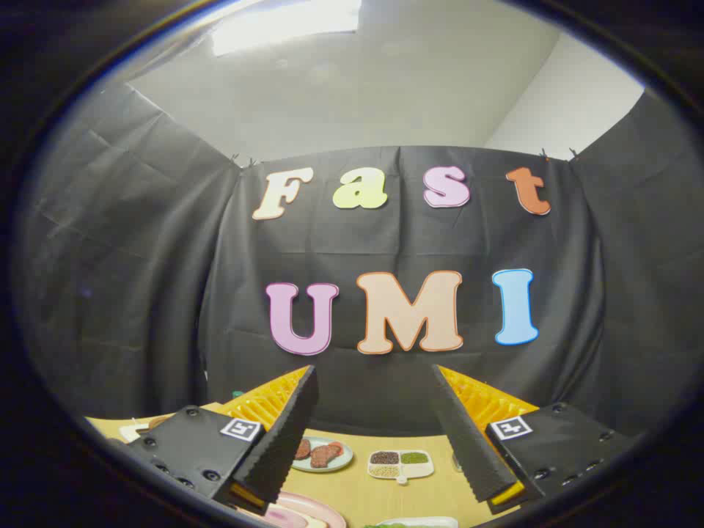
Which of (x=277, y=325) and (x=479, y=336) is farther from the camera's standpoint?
(x=277, y=325)

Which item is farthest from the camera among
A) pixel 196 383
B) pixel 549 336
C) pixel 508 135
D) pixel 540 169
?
pixel 508 135

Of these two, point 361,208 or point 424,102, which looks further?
point 424,102

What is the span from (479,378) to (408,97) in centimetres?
244.2

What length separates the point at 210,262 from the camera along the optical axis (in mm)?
1001

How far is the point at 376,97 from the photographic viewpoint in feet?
5.492

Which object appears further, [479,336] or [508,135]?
[508,135]

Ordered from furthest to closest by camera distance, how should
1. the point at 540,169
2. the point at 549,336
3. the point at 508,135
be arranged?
1. the point at 508,135
2. the point at 540,169
3. the point at 549,336

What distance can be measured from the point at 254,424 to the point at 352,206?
972 mm

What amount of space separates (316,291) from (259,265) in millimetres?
303

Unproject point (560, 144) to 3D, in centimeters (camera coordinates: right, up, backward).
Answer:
(137.9, 98.7, -95.5)

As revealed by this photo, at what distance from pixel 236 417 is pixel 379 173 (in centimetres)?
109.9

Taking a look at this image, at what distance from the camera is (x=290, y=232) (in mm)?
998

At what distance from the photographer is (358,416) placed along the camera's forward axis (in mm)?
674

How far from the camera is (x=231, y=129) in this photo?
1862 millimetres

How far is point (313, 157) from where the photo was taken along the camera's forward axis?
3.838 feet

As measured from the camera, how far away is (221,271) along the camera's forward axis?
0.973m

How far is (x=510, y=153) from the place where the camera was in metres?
0.963

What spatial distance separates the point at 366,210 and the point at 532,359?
91.4 centimetres

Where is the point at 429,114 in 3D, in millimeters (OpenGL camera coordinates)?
(696, 1707, -1838)

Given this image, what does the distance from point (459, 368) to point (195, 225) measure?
1293 millimetres

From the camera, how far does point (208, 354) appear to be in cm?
81.5

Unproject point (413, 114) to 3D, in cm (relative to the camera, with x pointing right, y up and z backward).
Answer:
(54.3, 169.1, -186.2)
